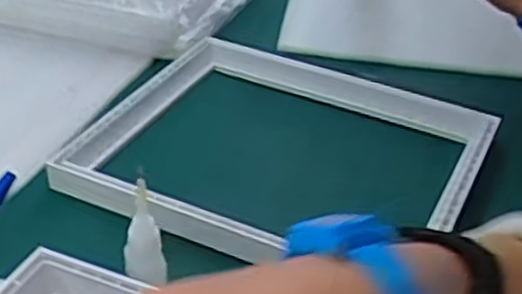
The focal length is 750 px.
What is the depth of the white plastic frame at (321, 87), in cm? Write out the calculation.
Opposite edges: (90, 124), (454, 225)
Physical span ≈ 33.8 cm
Span in pixels = sqrt((454 - 90)^2 + (225 - 124)^2) = 378 px
Distance = focal length * physical span / span in pixels = 750 * 33.8 / 378 = 67.1 cm
